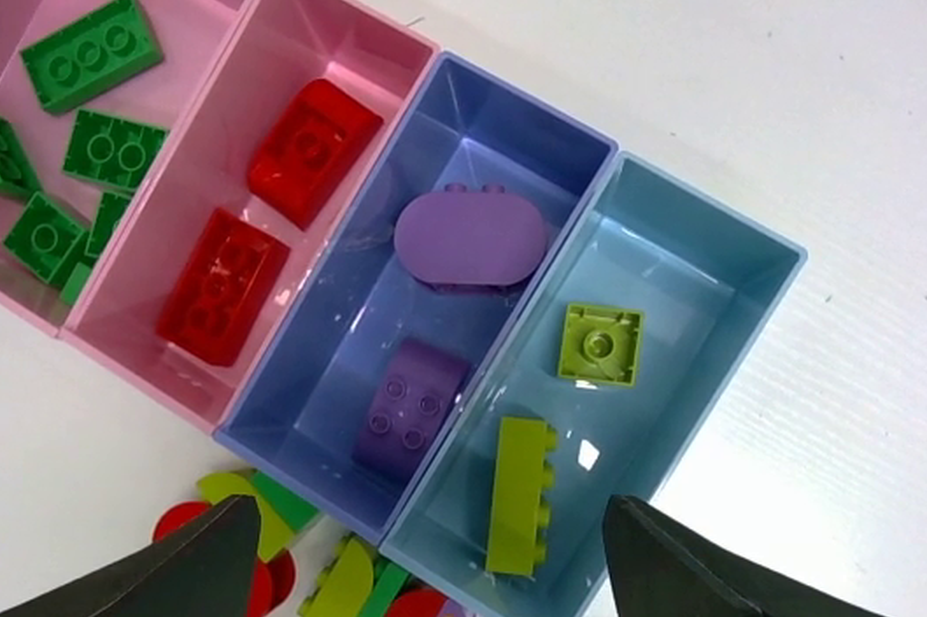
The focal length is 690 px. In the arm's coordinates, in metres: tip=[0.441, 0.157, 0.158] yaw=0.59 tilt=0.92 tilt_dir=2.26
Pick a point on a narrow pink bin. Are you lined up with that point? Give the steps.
Narrow pink bin: pixel (302, 34)
Going straight down, the gripper lands at: (479, 481)
Error right in the image ≈ -0.071 m
Error up in the image ≈ 0.191 m
Image right, in the arm's axes = (cos(yaw), sin(yaw)) = (cos(0.59), sin(0.59)) = (0.831, 0.556)
Image up, in the arm's axes = (-sin(yaw), cos(yaw)) = (-0.556, 0.831)
Move = error right × image right + error up × image up = -0.071 × (0.831, 0.556) + 0.191 × (-0.556, 0.831) = (-0.165, 0.119) m
Target = tip + move = (0.441, 0.157) + (-0.165, 0.119) = (0.276, 0.276) m
Length of the move = √((-0.165)² + 0.119²) = 0.203 m
Lined up (within 0.02 m)? 0.203 ≥ 0.02, so no
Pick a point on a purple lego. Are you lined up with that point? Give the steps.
Purple lego: pixel (416, 395)
Going straight down, the gripper lands at: (479, 481)
Error right in the image ≈ -0.025 m
Error up in the image ≈ 0.037 m
Image right, in the arm's axes = (cos(yaw), sin(yaw)) = (cos(0.59), sin(0.59)) = (0.831, 0.556)
Image up, in the arm's axes = (-sin(yaw), cos(yaw)) = (-0.556, 0.831)
Move = error right × image right + error up × image up = -0.025 × (0.831, 0.556) + 0.037 × (-0.556, 0.831) = (-0.041, 0.017) m
Target = tip + move = (0.441, 0.157) + (-0.041, 0.017) = (0.400, 0.174) m
Length of the move = √((-0.041)² + 0.017²) = 0.044 m
Lined up (within 0.02 m)? 0.044 ≥ 0.02, so no
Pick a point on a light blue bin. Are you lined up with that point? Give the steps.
Light blue bin: pixel (658, 249)
Going straight down, the gripper lands at: (479, 481)
Error right in the image ≈ 0.080 m
Error up in the image ≈ 0.102 m
Image right, in the arm's axes = (cos(yaw), sin(yaw)) = (cos(0.59), sin(0.59)) = (0.831, 0.556)
Image up, in the arm's axes = (-sin(yaw), cos(yaw)) = (-0.556, 0.831)
Move = error right × image right + error up × image up = 0.080 × (0.831, 0.556) + 0.102 × (-0.556, 0.831) = (0.010, 0.129) m
Target = tip + move = (0.441, 0.157) + (0.010, 0.129) = (0.451, 0.286) m
Length of the move = √(0.010² + 0.129²) = 0.129 m
Lined up (within 0.02 m)? 0.129 ≥ 0.02, so no
